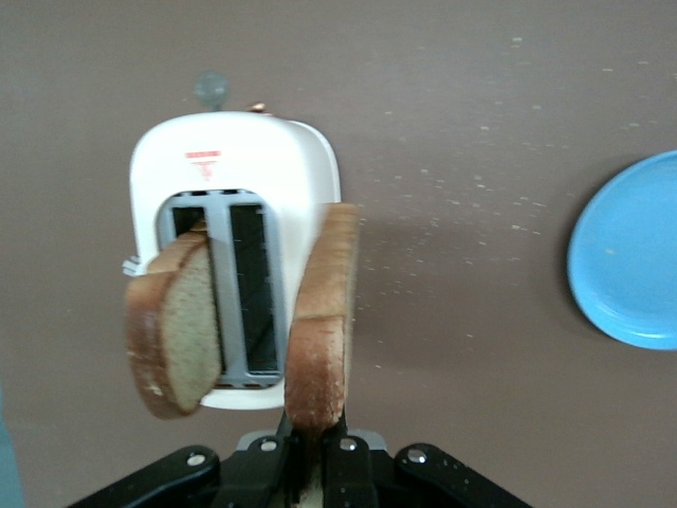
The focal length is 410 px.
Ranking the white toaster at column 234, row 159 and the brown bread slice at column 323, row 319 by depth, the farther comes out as the white toaster.
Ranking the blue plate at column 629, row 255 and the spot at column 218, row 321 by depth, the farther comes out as the blue plate at column 629, row 255.
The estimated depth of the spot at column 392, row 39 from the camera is 38.6 centimeters.
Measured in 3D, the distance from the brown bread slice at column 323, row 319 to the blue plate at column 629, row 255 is 40.5 centimeters.
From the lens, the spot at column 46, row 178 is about 45.1 centimeters away.
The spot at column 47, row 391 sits 52.3 centimeters from the camera.
